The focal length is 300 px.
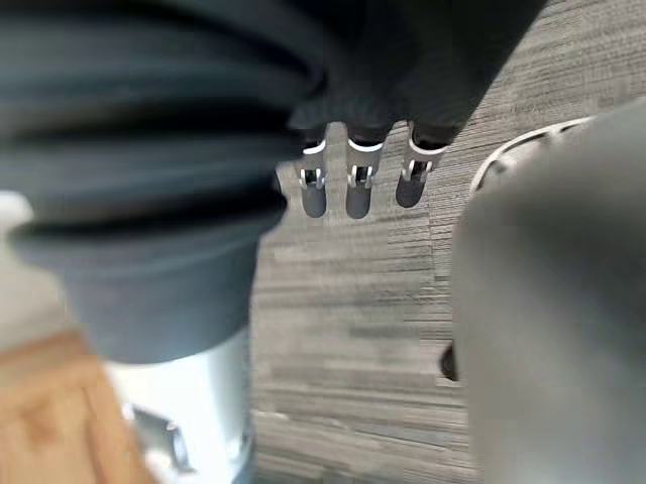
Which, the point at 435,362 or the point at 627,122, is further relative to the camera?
the point at 435,362

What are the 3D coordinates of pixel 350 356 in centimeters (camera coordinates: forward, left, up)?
(72.8, -8.5, -24.3)

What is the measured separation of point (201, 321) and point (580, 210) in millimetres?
113

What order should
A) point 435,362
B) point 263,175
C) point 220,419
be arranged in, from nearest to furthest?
1. point 263,175
2. point 220,419
3. point 435,362

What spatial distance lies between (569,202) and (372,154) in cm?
7.8

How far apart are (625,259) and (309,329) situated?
704 millimetres

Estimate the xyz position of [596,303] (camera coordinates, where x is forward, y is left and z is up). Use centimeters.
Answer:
(8.4, -7.8, -1.3)

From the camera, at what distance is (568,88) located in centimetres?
46.2

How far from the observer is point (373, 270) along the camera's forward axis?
663 millimetres

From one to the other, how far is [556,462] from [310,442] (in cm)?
84.9

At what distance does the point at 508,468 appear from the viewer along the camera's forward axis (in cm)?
9.8

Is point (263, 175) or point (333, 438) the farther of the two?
point (333, 438)

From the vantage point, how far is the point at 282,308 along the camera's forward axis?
0.775 m

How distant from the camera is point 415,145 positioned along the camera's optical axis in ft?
0.415

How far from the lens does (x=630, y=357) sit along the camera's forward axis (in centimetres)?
7.4

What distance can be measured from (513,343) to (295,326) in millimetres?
696

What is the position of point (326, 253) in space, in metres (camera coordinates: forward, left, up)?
(0.697, -0.026, 0.003)

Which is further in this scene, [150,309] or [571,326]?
[571,326]

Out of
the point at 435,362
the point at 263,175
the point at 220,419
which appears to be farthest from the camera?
the point at 435,362

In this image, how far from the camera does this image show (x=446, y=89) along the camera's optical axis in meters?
0.075

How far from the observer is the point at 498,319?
0.105m

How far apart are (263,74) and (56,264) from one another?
4.9 cm

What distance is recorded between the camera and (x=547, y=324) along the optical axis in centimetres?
9.2
